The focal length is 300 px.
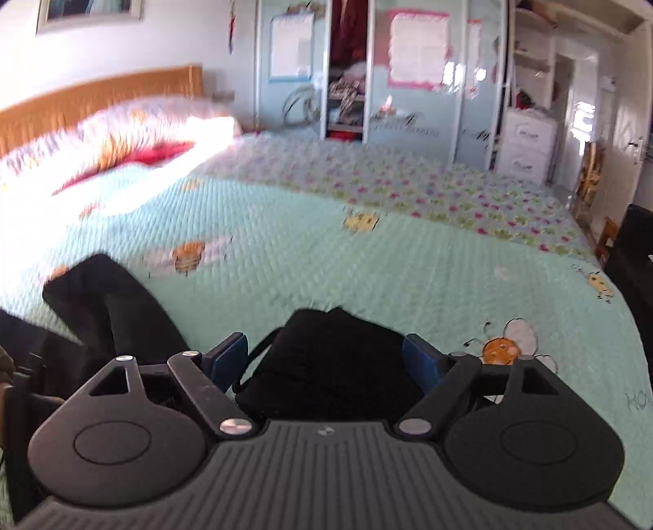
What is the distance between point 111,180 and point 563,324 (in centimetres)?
152.5

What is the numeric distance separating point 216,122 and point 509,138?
1.796 m

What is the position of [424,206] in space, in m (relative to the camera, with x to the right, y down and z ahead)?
(0.282, -0.182, 0.861)

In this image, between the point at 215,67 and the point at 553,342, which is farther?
the point at 215,67

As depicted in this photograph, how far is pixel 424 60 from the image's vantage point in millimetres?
1606

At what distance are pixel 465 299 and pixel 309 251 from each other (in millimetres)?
313

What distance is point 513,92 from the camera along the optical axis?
146.5 cm

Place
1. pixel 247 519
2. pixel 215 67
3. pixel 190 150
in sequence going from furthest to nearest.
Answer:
pixel 215 67, pixel 190 150, pixel 247 519

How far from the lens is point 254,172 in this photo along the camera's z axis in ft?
3.667

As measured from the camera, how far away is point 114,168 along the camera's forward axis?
1.020 m

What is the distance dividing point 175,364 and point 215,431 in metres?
0.034

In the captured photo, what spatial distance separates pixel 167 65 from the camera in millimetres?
1461

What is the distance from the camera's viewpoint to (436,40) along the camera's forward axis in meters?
1.491

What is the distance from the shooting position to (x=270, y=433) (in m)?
0.054

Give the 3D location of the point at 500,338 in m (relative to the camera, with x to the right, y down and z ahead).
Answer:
(0.256, 0.107, 0.395)

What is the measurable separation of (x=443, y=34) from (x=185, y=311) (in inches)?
83.38

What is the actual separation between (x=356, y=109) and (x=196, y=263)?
198.1 centimetres

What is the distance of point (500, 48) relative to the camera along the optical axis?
1.331 m

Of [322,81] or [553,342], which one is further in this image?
[322,81]

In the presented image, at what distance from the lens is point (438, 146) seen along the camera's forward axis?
6.122ft

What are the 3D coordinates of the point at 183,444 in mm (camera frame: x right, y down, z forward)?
(-28, 34, 47)

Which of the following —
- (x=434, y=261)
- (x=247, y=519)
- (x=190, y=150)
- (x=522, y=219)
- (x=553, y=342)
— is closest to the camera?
(x=247, y=519)
